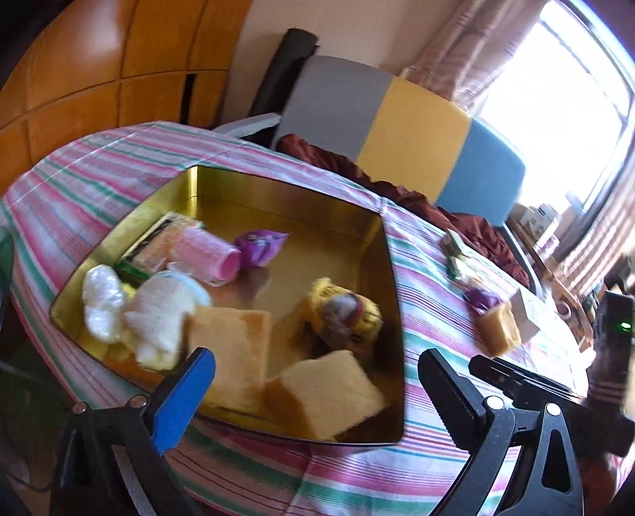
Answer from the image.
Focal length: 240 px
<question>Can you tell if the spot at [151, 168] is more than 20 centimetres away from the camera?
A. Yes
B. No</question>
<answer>A. Yes</answer>
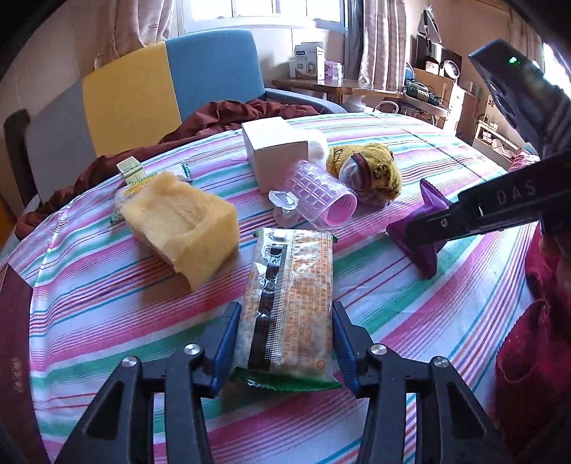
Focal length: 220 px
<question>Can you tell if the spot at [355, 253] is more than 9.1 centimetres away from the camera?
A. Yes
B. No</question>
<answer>A. Yes</answer>
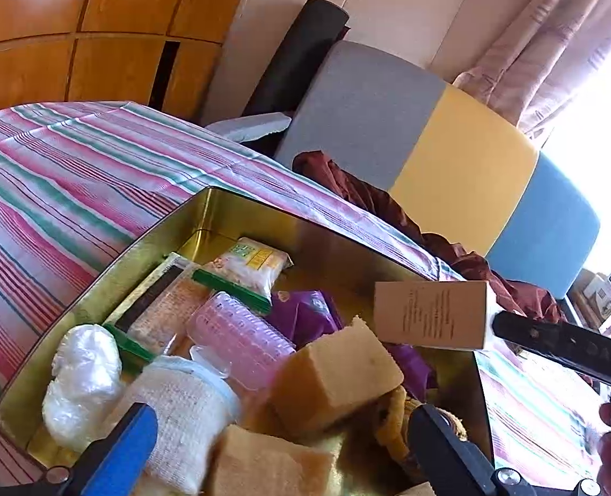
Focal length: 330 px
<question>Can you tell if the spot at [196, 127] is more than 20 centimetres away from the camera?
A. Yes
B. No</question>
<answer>A. Yes</answer>
